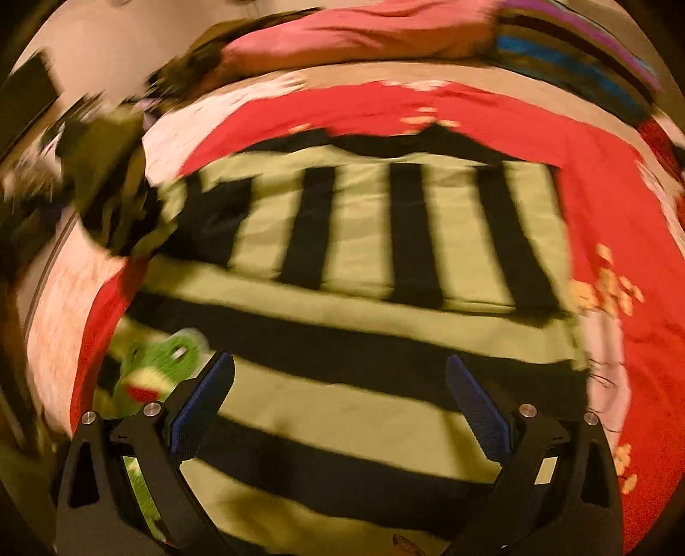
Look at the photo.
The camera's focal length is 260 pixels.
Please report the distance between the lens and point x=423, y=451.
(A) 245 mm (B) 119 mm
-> B
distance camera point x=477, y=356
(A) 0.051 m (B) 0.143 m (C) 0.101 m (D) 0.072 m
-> B
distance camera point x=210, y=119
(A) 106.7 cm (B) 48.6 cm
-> B
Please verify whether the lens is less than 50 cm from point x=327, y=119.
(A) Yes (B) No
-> A
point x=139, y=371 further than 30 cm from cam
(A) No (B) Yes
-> A
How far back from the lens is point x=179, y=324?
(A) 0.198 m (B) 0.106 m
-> A
